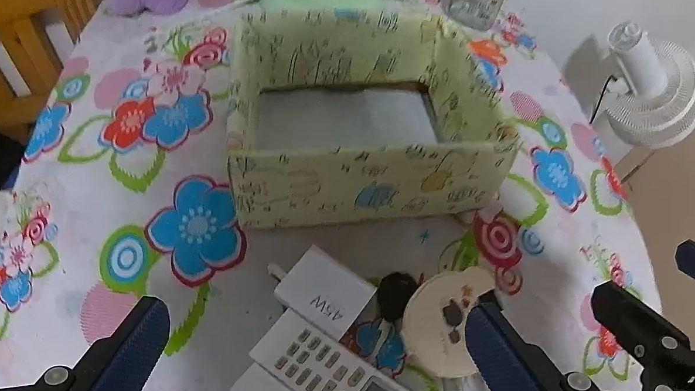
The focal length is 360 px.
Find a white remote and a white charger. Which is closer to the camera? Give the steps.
White remote: pixel (340, 377), depth: about 21.1 cm
White charger: pixel (327, 295), depth: about 23.6 cm
Comparison: 21.1 < 23.6
Closer: white remote
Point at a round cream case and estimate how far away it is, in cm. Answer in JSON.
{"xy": [443, 330], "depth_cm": 21.7}
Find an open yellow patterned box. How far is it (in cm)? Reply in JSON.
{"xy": [371, 133], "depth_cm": 32.9}
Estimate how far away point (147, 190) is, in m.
0.29
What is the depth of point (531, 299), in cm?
26.6
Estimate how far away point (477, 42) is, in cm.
44.4
